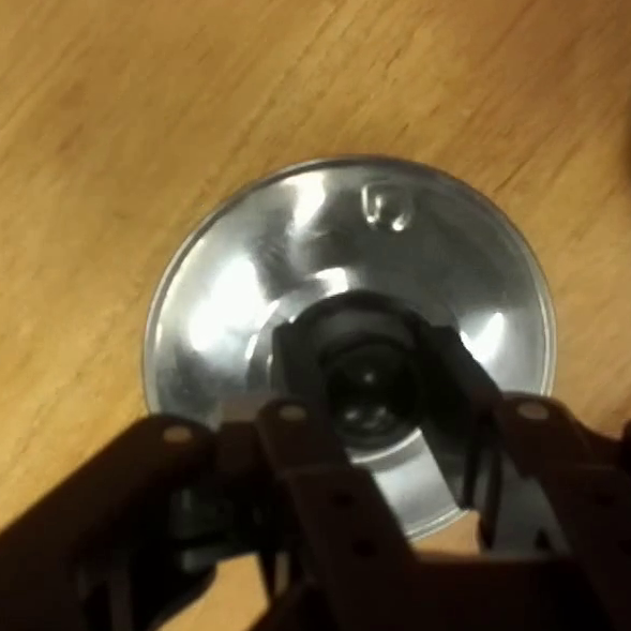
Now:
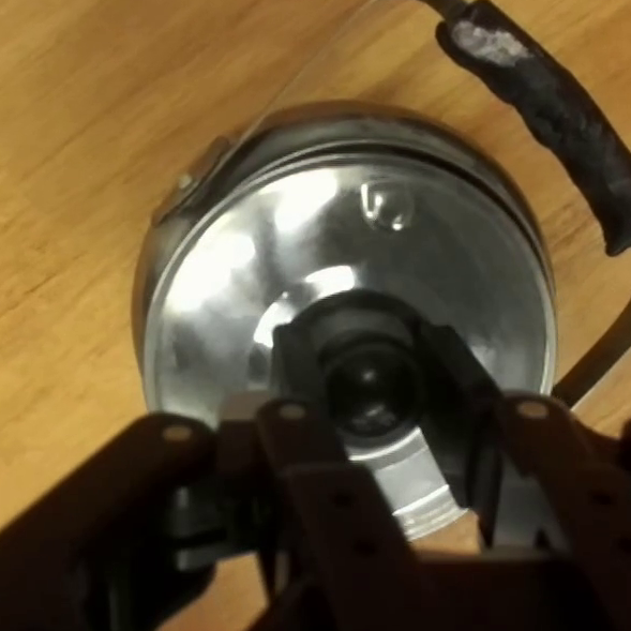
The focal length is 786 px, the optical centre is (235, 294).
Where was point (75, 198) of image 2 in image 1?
[540, 69]
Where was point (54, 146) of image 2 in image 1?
[513, 15]
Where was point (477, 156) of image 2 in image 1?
moved
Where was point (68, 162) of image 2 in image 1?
[529, 30]
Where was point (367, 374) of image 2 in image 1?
moved
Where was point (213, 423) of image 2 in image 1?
moved
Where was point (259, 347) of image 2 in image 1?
moved
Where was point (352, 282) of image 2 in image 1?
moved
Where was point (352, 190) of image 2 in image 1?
moved
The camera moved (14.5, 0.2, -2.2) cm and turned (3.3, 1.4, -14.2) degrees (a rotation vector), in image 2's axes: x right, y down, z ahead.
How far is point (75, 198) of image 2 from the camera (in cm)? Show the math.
In image 1: (540, 69)
Lens distortion: small
With the camera's turn undone = (540, 69) rotated by (-3.3, -1.4, 14.2) degrees = (554, 196)
Shift in x = 554 − 75 = 479 px
Pixels from centre = 554 − 235 = 319 px
Depth = (focal length × move right − pixels from centre × move ahead) ÷ shift = (786 × 14.5 − 319 × (-2.2)) ÷ 479 = (11397 − (-701.8)) ÷ 479 = 12098.8 ÷ 479 = 25.3 cm
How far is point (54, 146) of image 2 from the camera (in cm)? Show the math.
In image 1: (513, 15)
Lens distortion: small
With the camera's turn undone = (513, 15) rotated by (-3.3, -1.4, 14.2) degrees = (540, 139)
Shift in x = 540 − 54 = 486 px
Pixels from centre = 540 − 235 = 305 px
Depth = (focal length × move right − pixels from centre × move ahead) ÷ shift = (786 × 14.5 − 305 × (-2.2)) ÷ 486 = (11397 − (-671)) ÷ 486 = 12068 ÷ 486 = 24.8 cm
